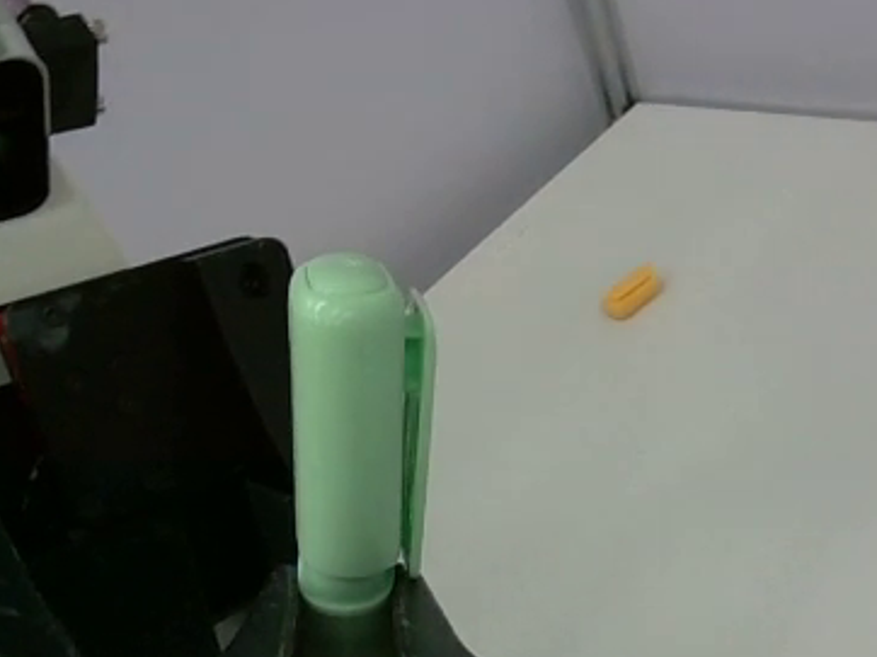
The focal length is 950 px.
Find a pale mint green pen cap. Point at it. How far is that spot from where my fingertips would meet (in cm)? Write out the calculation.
Where the fingertips would meet: pixel (349, 595), depth: about 14.9 cm
Pale mint green pen cap: pixel (362, 340), depth: about 11.4 cm
Forward = object depth - fingertip depth = 11.4 - 14.9 = -3.5 cm
Right of the fingertips: about 0.2 cm
Down from the fingertips: about -3.5 cm
Total distance = sqrt(forward^2 + right^2 + down^2) = sqrt((-3.5)^2 + 0.2^2 + (-3.5)^2) = 5.0 cm
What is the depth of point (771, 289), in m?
0.64
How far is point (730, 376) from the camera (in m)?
0.60
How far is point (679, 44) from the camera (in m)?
0.84
